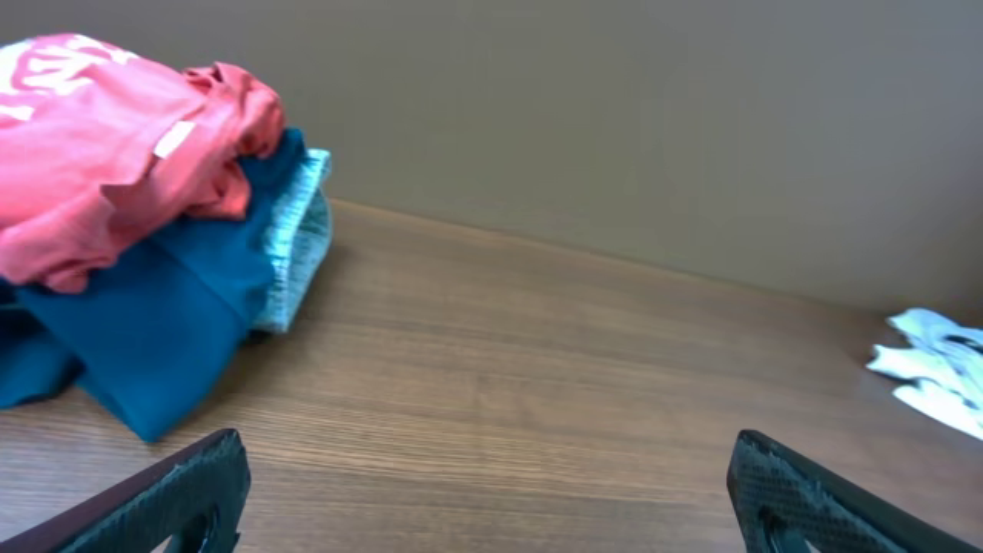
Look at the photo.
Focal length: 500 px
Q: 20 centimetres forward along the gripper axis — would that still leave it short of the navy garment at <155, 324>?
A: No.
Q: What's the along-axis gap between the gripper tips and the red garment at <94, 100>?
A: Approx. 24.8 centimetres.
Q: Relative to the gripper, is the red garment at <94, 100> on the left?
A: Yes.
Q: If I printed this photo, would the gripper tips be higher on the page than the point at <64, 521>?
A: Yes.
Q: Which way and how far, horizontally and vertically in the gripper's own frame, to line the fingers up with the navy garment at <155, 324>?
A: Left by 18.2 centimetres, down by 6.9 centimetres.
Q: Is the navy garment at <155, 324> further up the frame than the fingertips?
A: Yes.
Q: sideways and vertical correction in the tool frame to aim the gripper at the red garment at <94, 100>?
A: Left by 24.4 centimetres, up by 3.6 centimetres.
